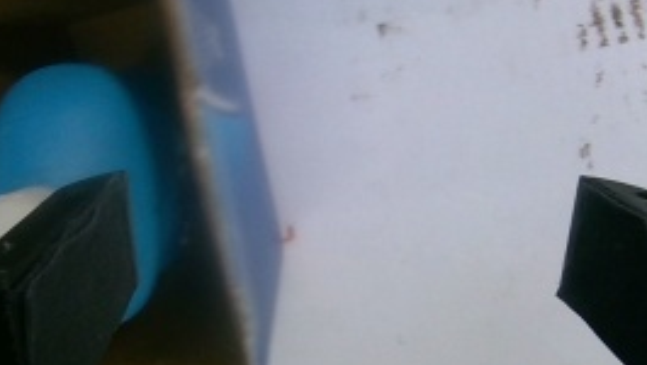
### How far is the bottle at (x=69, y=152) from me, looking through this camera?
It's roughly 148 mm from the lens.

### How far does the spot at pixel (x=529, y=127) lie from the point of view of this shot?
The camera is 324 mm from the spot at pixel (x=529, y=127).

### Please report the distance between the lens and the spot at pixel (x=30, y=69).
Close to 241 mm.

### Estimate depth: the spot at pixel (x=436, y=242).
Its depth is about 338 mm.

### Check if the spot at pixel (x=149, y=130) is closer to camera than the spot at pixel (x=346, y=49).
Yes

